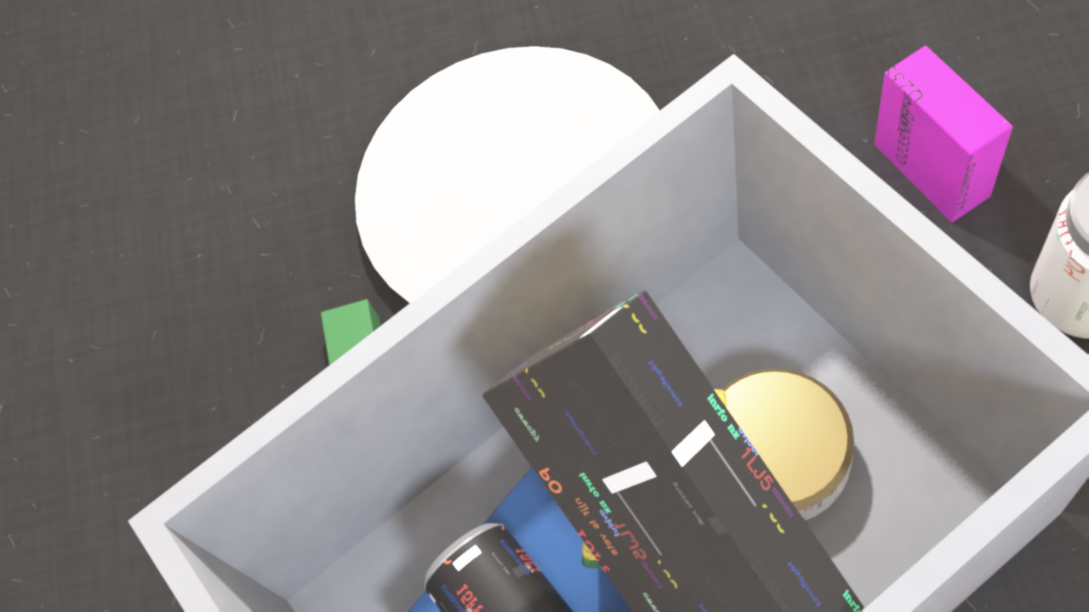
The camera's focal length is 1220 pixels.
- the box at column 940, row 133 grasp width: 3.7 in
